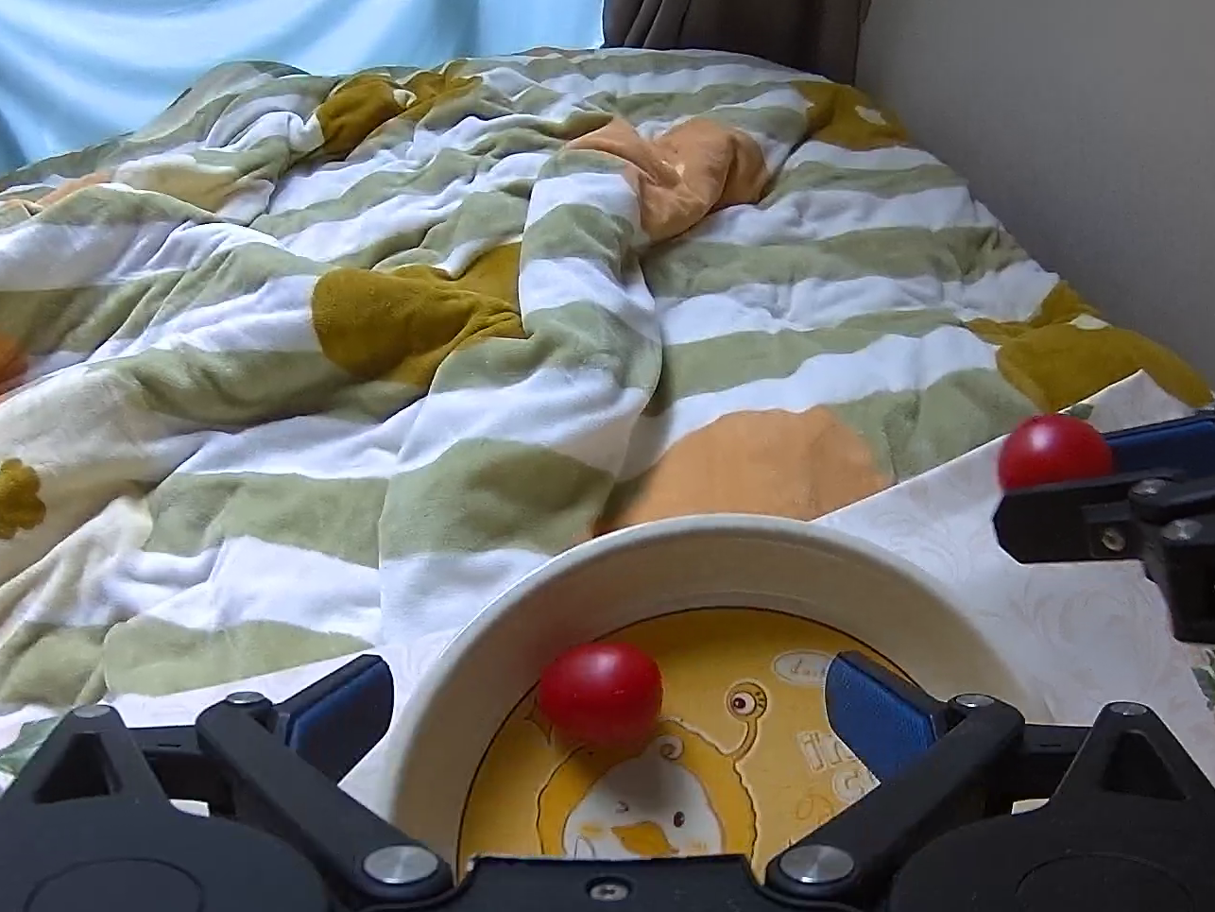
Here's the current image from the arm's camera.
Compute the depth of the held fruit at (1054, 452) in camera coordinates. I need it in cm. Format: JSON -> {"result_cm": 14.8}
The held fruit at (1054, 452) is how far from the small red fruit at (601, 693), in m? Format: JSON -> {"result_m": 0.134}
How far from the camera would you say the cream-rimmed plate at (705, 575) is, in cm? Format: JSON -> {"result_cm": 21.6}
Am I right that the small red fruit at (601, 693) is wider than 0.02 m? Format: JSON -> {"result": true}
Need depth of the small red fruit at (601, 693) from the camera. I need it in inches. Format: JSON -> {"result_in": 7.3}
